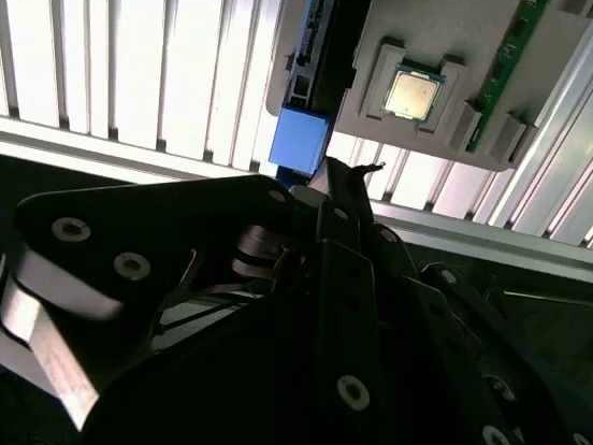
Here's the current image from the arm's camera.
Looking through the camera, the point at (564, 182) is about 35.7 cm away.
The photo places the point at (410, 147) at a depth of 34.0 cm.
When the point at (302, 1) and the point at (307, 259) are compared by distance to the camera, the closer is the point at (307, 259).
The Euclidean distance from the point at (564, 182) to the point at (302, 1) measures 26.4 cm.
